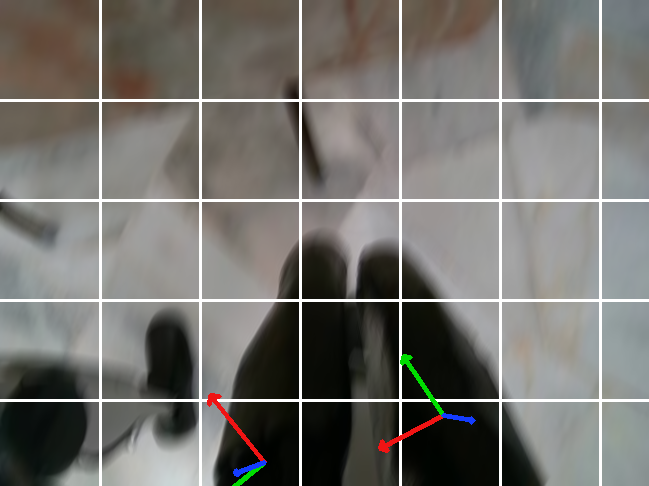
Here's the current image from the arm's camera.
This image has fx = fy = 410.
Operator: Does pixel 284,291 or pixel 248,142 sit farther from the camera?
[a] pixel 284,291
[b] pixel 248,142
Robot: [b]
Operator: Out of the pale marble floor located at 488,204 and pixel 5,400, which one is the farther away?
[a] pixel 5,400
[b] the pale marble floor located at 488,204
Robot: [b]
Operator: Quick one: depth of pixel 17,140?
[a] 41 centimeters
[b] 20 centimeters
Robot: [a]
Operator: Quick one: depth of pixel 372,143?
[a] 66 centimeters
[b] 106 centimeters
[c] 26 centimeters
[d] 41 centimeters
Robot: [a]
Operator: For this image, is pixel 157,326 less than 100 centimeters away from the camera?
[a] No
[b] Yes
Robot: [b]
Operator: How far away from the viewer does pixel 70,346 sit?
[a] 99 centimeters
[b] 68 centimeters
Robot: [b]
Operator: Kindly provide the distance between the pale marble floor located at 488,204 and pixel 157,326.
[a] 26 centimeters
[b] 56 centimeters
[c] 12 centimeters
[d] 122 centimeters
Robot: [b]
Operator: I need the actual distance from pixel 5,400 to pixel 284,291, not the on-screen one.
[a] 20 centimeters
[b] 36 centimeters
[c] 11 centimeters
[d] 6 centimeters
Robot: [b]
